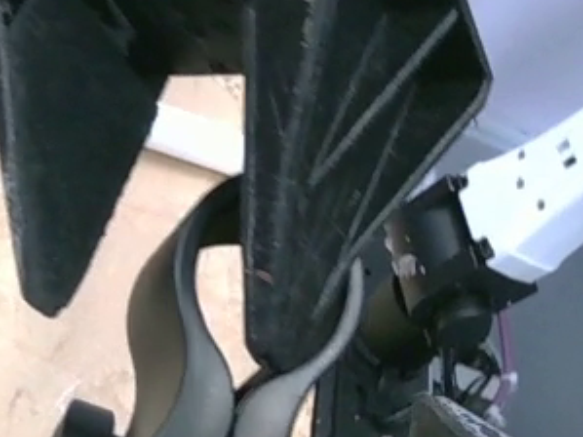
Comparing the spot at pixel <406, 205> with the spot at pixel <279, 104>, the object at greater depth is the spot at pixel <406, 205>.
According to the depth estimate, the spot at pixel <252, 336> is 160 mm from the camera.
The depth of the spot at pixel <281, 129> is 155 mm.
